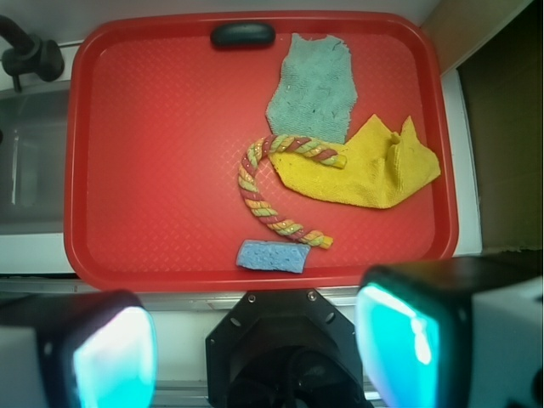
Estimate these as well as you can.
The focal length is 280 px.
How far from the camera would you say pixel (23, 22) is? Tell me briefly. 27.2 centimeters.
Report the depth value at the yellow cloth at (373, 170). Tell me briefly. It's about 27.8 centimeters away.
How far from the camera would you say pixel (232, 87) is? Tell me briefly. Pixel (232, 87) sits about 29.9 centimeters away.
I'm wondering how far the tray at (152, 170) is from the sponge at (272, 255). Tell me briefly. Just about 15.1 centimeters.
